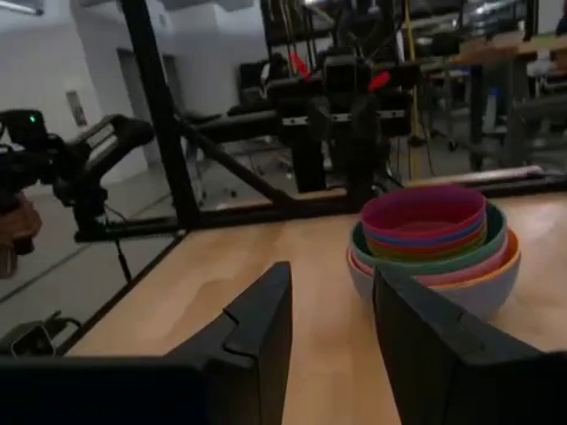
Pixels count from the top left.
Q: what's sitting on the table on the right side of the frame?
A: a stack of colorful bowls
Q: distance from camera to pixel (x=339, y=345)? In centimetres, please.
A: about 37.5 centimeters
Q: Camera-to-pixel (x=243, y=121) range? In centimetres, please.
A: about 112.9 centimeters
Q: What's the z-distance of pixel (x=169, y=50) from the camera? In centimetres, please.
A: about 520.9 centimeters
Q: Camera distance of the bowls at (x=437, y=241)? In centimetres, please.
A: about 33.7 centimeters
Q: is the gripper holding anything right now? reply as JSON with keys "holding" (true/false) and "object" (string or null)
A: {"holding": false, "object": null}
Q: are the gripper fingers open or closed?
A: open
